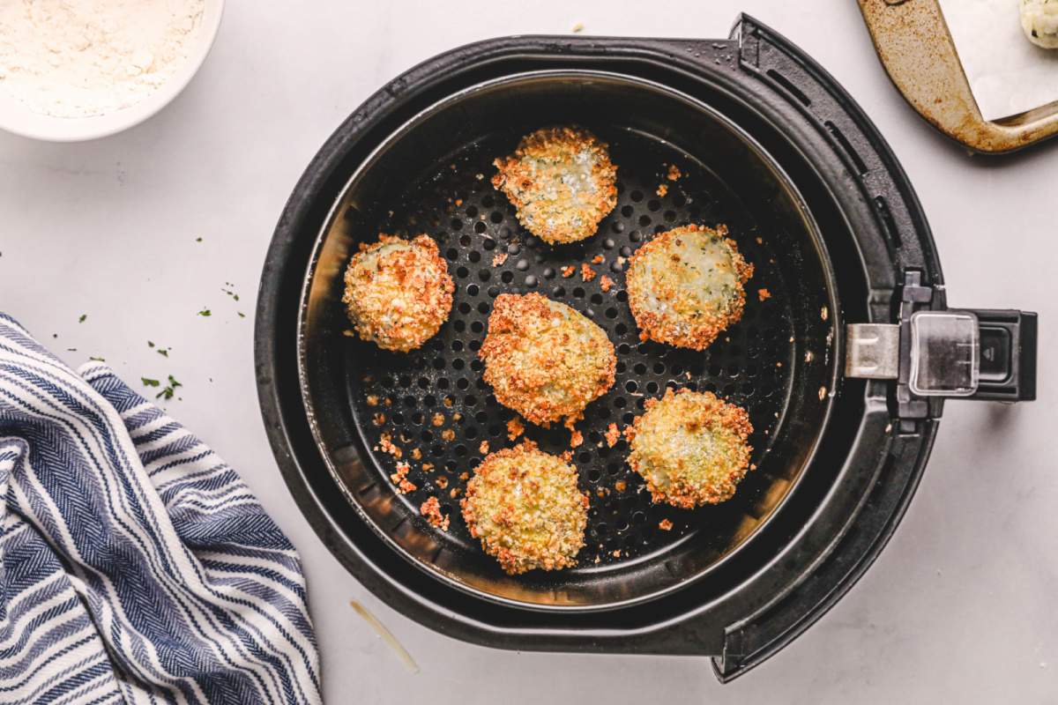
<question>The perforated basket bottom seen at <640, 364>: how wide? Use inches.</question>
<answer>Just about 7 in.</answer>
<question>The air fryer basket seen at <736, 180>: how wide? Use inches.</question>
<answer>Just about 9 in.</answer>
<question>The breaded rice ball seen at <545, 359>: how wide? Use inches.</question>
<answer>Just about 2 in.</answer>
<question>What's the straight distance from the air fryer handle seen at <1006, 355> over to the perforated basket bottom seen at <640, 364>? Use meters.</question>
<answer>It's about 0.15 m.</answer>
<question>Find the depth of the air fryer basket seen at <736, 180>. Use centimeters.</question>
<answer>54 cm from the camera.</answer>
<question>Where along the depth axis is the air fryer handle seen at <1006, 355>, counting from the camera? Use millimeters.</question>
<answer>Roughly 464 mm from the viewpoint.</answer>
